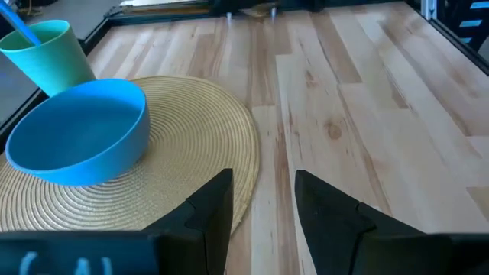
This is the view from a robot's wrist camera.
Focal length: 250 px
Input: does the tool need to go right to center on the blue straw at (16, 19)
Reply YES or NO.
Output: NO
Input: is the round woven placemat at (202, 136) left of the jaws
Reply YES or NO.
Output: YES
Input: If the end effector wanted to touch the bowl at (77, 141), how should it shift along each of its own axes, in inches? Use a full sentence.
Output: The fingertips will meet the bowl at (77, 141) after a gripper-frame move of 9.2 in left, 2.3 in down and 8.2 in forward.
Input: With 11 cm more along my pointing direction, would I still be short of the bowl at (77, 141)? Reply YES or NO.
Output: YES
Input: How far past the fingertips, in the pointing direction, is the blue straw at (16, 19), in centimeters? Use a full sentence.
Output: Along where the gripper points, the separation between its tips and the blue straw at (16, 19) is 19.2 cm.
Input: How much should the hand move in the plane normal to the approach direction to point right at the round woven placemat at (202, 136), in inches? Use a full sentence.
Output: To center the round woven placemat at (202, 136) on the tool axis, the gripper moves 2.8 in left and 2.2 in down.
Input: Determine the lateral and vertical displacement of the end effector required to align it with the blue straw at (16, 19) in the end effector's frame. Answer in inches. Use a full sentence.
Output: To center the blue straw at (16, 19) on the tool axis, the gripper moves 10.1 in left and 3.4 in up.
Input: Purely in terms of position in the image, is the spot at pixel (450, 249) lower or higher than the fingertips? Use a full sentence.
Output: In the image, the spot at pixel (450, 249) appears lower than the fingertips.
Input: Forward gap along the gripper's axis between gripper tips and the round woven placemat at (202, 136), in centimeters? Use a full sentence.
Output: Moving straight along its axis, the tool tip reaches the level of the round woven placemat at (202, 136) after 22.2 cm.
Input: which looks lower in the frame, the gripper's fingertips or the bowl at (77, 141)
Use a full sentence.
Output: In the frame, the gripper's fingertips appear lower than the bowl at (77, 141).
